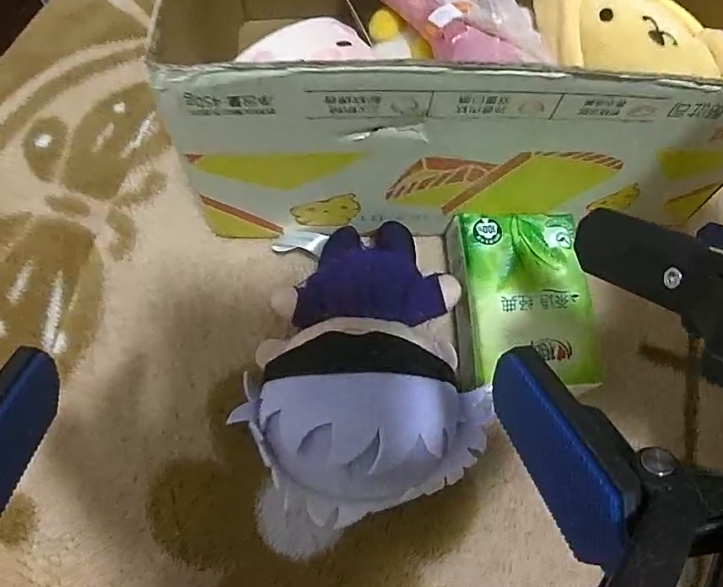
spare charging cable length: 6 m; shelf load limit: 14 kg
Tell me the distance from the camera to the cardboard box @ (453, 124). Measure in meters. Just the number.
Answer:
0.152
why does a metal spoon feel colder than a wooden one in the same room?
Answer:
metal conducts heat away from your hand faster than wood does, so it feels colder.
Point (40, 458) vs point (163, 236), which is nearer the lens?
Answer:
point (40, 458)
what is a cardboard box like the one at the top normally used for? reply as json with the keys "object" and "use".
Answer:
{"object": "cardboard box", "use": "storing or carrying things"}
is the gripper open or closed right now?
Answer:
the gripper is open.
Find the distance between point (477, 325) and the camera. Measure in meters. Just the number.
Answer:
0.188
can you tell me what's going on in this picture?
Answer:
an open gripper is over a plush doll lying face down on a patterned tan blanket, next to a green packet and a cardboard box of soft toys.
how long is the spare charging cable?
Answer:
the spare charging cable is 6 m long.
Okay, the purple doll @ (360, 394) versus point (463, 509): which one's closer to the camera?
Answer:
purple doll @ (360, 394)
